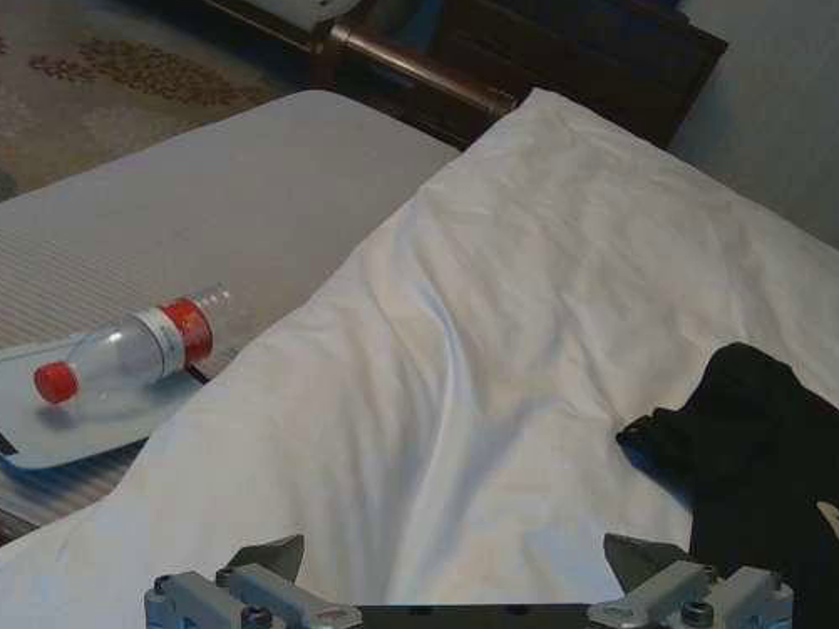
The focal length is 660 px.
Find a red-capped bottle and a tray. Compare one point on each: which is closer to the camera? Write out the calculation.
Red-capped bottle: at (133, 348), depth ≈ 56.7 cm
Tray: at (0, 427), depth ≈ 50.6 cm
Compare the depths: 50.6 < 56.7
Answer: tray
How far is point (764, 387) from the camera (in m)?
0.629
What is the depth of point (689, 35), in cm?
262.5
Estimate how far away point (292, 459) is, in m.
0.339
